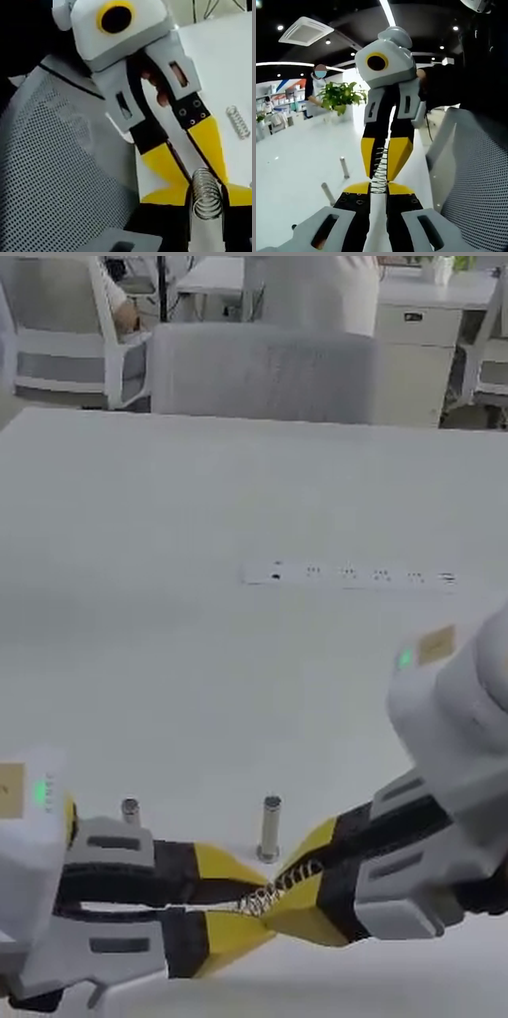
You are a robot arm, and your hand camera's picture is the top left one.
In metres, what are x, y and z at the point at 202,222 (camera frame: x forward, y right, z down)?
(0.191, 0.074, 0.109)

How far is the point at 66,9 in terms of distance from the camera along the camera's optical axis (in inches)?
5.28

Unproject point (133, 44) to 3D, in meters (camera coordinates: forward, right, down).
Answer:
(0.150, 0.003, -0.064)

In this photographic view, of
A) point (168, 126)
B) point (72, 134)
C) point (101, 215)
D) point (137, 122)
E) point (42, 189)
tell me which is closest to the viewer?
point (137, 122)

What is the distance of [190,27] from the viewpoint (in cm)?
47.6

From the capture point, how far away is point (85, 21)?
12.0cm

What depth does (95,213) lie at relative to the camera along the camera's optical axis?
0.22 metres

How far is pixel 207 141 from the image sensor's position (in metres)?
0.13

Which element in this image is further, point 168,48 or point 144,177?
point 144,177

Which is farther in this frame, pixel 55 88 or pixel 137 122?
pixel 55 88

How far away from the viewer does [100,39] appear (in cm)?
13.5

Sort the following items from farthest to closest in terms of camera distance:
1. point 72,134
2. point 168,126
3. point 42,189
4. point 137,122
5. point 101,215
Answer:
point 168,126
point 72,134
point 101,215
point 42,189
point 137,122

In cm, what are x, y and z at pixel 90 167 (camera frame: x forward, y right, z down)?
(25.2, -4.8, 5.3)

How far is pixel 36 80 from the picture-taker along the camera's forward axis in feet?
0.77

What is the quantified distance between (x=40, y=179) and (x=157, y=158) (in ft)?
0.45

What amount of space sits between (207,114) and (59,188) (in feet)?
0.57

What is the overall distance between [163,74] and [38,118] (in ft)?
0.52

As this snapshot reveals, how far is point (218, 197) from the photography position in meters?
0.10

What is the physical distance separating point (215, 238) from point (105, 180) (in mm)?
152

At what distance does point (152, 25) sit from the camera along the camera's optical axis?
137 millimetres

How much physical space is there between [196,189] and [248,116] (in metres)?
0.19

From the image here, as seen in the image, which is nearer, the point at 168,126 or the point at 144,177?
the point at 144,177

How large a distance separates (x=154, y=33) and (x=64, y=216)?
0.20m
